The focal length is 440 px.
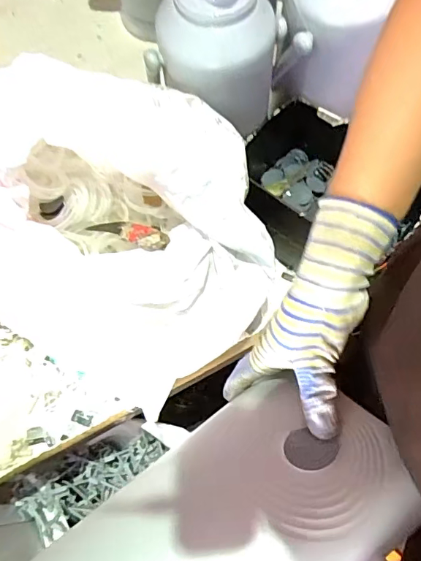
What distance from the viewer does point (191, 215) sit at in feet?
2.076

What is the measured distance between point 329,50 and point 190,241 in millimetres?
342

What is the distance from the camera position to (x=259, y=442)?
315mm

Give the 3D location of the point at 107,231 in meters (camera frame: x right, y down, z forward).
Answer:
(-0.154, -0.069, 0.705)

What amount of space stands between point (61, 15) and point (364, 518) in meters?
1.201

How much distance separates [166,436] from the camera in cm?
82.9

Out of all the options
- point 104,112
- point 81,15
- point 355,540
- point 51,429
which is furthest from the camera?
point 81,15

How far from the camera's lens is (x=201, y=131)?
0.646 meters

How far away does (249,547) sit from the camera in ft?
0.844

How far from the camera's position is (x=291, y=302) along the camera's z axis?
31.8cm

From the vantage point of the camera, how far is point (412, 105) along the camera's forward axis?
0.990 ft

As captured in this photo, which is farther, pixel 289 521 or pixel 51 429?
pixel 51 429

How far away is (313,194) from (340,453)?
600mm

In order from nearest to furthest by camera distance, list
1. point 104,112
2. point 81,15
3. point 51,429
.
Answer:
point 104,112 < point 51,429 < point 81,15

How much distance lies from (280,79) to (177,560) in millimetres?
714

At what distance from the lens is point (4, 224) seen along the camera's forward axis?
54.8 centimetres

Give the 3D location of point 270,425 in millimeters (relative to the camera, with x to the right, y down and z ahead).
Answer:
(47, 113, 328)

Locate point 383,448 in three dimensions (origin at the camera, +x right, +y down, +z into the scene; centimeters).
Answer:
(12.2, 11.8, 29.2)

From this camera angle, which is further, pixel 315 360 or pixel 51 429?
pixel 51 429

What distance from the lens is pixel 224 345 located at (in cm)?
69.5

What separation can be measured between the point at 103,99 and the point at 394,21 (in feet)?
1.336

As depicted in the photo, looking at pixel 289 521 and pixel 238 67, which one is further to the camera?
pixel 238 67

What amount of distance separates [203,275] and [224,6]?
13.03 inches
